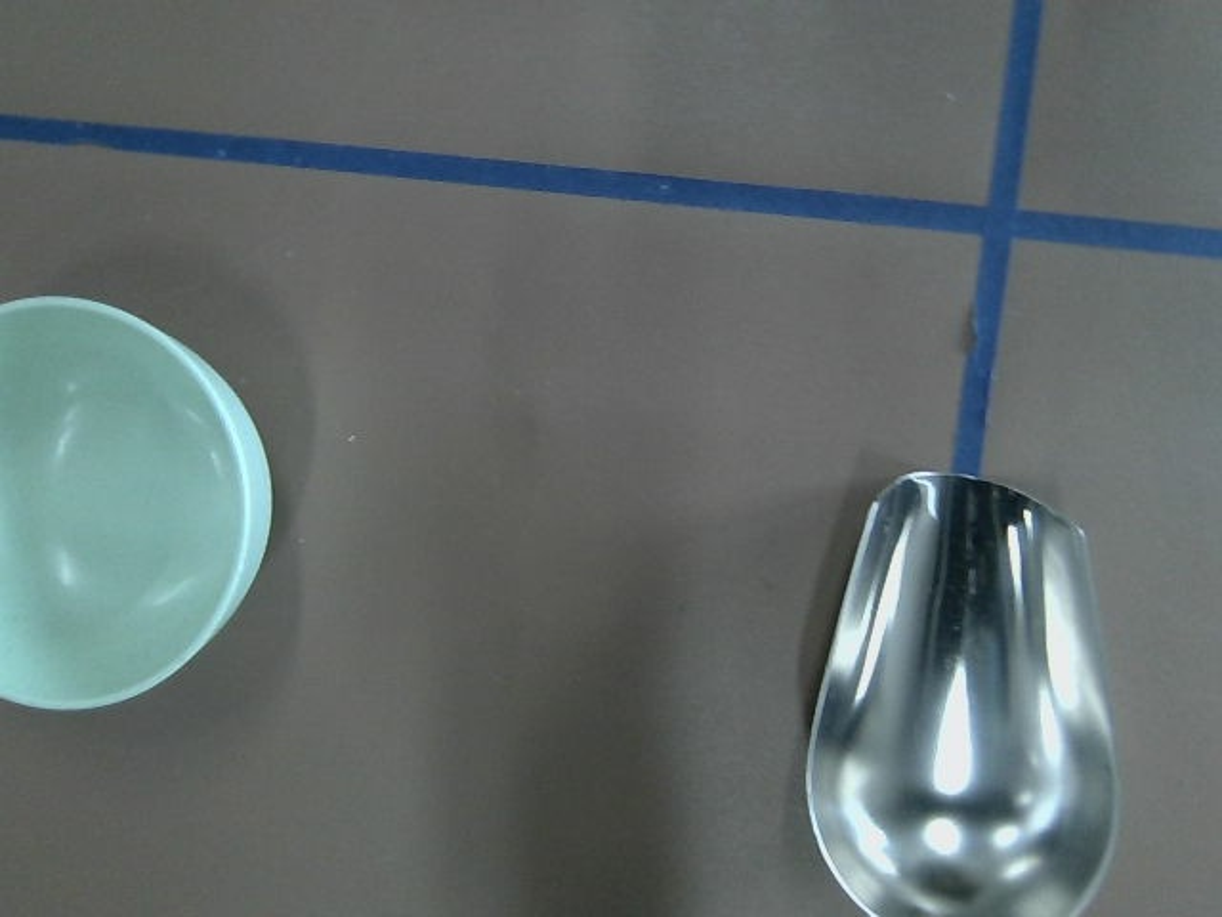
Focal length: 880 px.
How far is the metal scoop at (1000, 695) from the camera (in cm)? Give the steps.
True size ~ 9.4 cm
Opposite edges: (820, 695), (1104, 695)
Size in the image = 1104 - 820 = 284 px
Distance = focal length * true size / size in the image = 880 * 9.4 / 284 = 29.1 cm
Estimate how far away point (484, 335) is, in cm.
32.9
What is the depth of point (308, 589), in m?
0.339
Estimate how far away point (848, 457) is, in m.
0.317
